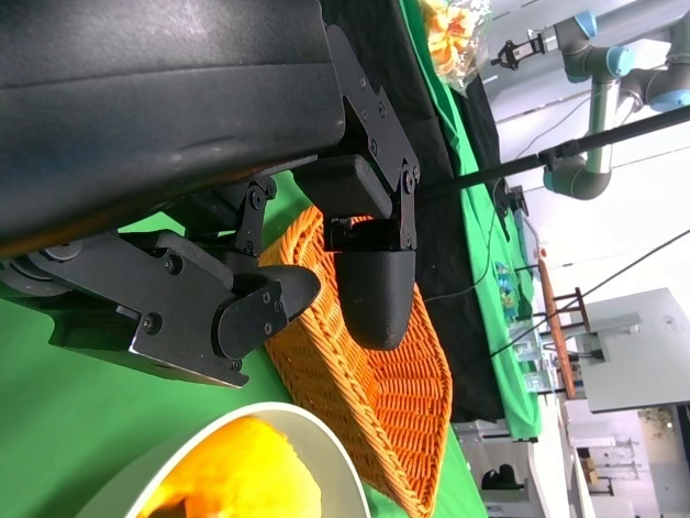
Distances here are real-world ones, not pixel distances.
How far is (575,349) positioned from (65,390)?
1587 mm

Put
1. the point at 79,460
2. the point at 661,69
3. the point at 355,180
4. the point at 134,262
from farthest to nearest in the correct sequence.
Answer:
the point at 661,69
the point at 79,460
the point at 355,180
the point at 134,262

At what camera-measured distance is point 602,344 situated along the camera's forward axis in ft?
4.667

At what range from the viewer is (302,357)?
13.20 inches

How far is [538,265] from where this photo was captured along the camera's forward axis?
1.277m

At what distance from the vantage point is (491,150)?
113.8cm

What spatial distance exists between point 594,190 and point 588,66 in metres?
0.357

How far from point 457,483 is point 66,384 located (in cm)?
63.2

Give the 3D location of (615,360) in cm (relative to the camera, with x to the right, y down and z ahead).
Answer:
(87.6, 32.7, 135.1)

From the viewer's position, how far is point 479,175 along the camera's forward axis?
0.774 metres

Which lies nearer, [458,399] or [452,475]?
[452,475]

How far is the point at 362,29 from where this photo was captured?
744 mm

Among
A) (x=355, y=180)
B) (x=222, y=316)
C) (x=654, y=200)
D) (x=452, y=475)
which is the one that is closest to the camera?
(x=222, y=316)

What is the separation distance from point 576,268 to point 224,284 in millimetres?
2008

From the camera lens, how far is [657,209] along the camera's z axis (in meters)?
1.660

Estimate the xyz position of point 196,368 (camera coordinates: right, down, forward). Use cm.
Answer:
(-3.3, 2.4, 9.5)

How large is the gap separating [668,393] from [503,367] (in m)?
0.618

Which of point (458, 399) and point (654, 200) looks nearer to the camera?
point (458, 399)

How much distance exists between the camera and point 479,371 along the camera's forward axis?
98.8 centimetres

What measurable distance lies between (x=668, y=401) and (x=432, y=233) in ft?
2.976

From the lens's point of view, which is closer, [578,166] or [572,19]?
[572,19]

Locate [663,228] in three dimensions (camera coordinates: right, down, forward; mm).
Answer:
(1283, -124, 1679)

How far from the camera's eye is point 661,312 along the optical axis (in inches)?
55.33
